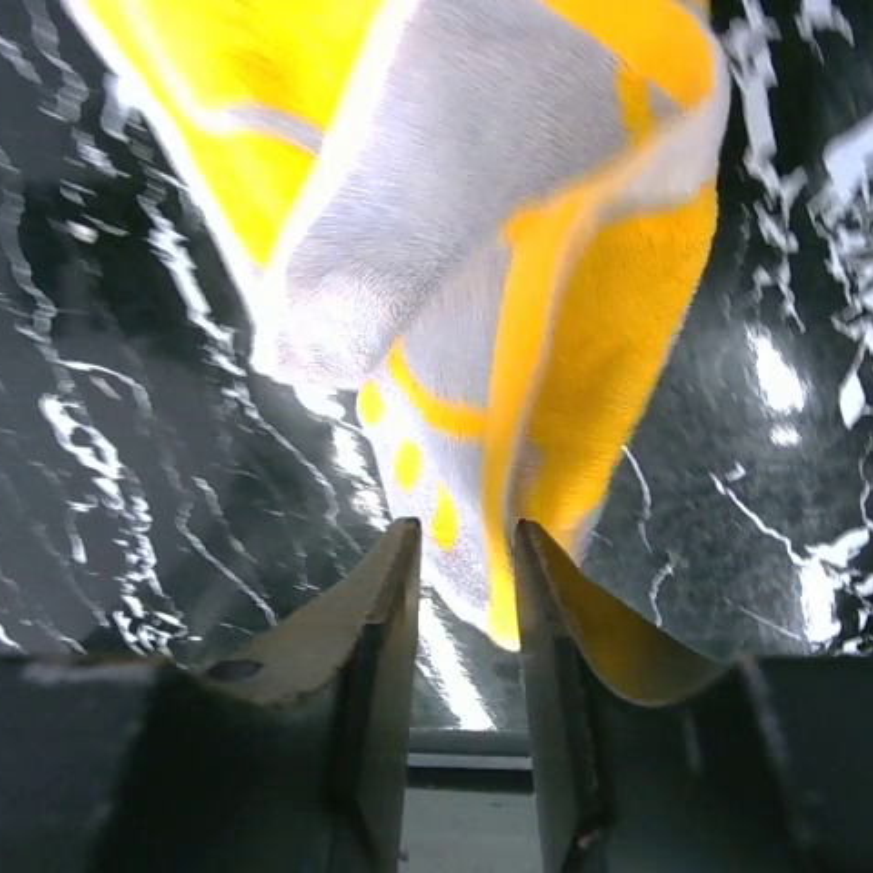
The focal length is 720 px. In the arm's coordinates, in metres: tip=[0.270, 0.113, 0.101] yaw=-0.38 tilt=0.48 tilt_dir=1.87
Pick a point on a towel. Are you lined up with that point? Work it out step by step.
Towel: pixel (348, 186)
Going straight down, the gripper lands at: (560, 371)
Offset right in the image ~ -0.057 m
Offset up in the image ~ 0.057 m
Image right, in the arm's axes = (cos(yaw), sin(yaw)) = (cos(-0.38), sin(-0.38)) = (0.929, -0.371)
Image up, in the arm's axes = (-sin(yaw), cos(yaw)) = (0.371, 0.929)
Move = offset right * image right + offset up * image up = -0.057 * (0.929, -0.371) + 0.057 * (0.371, 0.929) = (-0.032, 0.074) m
Target = tip + move = (0.270, 0.113) + (-0.032, 0.074) = (0.238, 0.187) m
Length of the move = sqrt((-0.032)**2 + 0.074**2) = 0.081 m
Lined up (within 0.02 m)? 0.081 >= 0.02, so no
